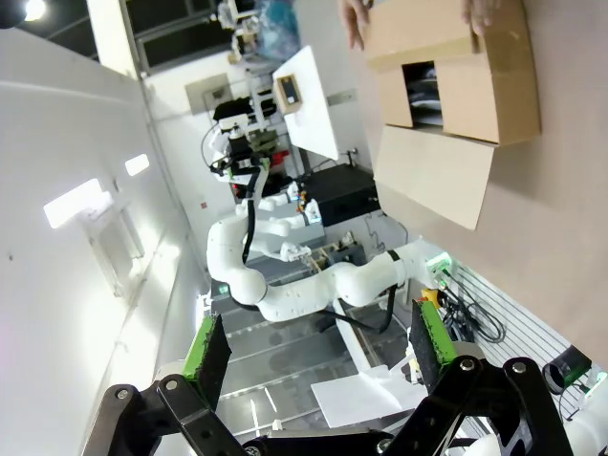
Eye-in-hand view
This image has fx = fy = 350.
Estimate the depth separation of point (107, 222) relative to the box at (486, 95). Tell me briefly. 2.76 m.
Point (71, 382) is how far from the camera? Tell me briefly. About 1.75 m from the camera.
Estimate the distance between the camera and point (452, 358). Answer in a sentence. I'd say 0.10 m.
